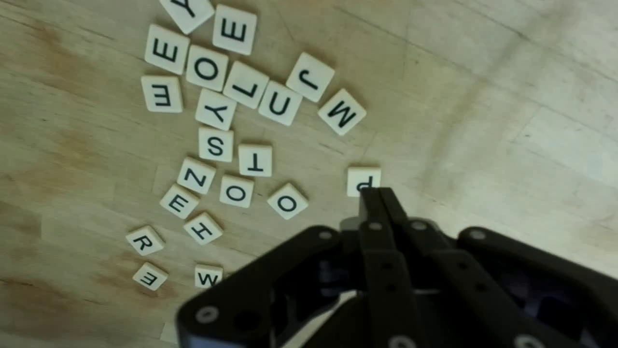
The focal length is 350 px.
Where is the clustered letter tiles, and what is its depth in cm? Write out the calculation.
Position in the image: (216, 145)
Endpoints: (198, 142), (232, 147)
Size in the image = sqrt((232 - 198)**2 + (147 - 142)**2) = 34 px
Real size ~ 1.9 cm
Distance = focal length * real size / size in the image = 350 * 1.9 / 34 = 19.6 cm
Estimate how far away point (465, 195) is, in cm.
20.9
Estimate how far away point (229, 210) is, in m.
0.22
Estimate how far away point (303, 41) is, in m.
0.17
